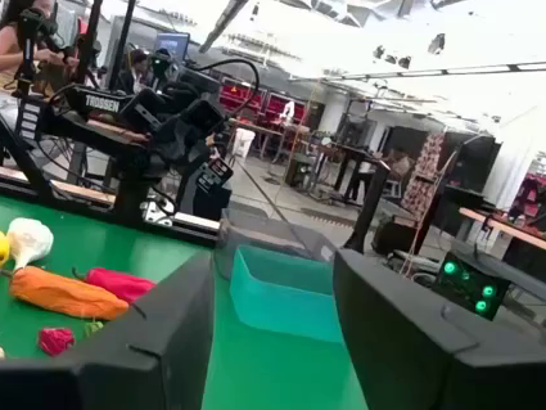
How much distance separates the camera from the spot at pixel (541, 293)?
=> 3.12 meters
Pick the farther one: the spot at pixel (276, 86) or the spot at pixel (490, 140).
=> the spot at pixel (276, 86)
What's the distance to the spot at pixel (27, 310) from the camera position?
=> 0.40 meters
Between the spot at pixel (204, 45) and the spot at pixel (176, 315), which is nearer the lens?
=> the spot at pixel (176, 315)
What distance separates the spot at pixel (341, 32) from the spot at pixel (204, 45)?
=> 1.60 meters
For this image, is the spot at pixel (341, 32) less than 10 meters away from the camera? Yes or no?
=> yes
